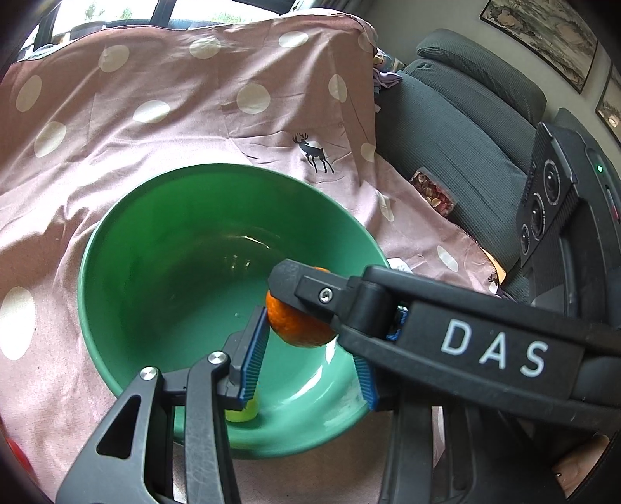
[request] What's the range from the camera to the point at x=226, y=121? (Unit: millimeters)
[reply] approx. 361 millimeters
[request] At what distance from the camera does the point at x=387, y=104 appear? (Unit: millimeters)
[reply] approx. 569 millimeters
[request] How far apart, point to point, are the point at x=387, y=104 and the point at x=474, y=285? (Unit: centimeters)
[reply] approx. 53.8 centimeters
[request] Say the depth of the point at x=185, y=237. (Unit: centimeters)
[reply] approx. 18.9 centimeters
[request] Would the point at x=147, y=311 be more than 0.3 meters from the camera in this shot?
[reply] no
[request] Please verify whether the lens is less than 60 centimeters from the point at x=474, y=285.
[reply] yes
